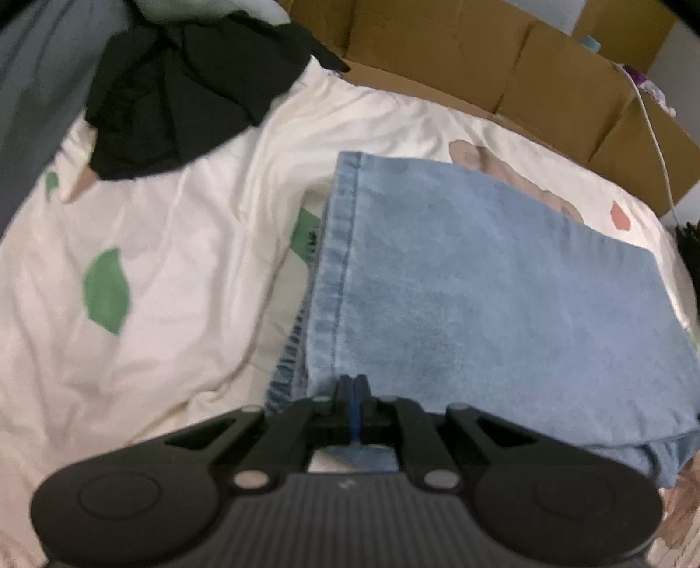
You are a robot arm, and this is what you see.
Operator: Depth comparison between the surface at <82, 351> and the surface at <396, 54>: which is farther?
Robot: the surface at <396, 54>
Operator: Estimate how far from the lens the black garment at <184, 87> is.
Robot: around 0.247m
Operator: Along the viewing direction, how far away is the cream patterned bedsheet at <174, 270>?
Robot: around 0.216m
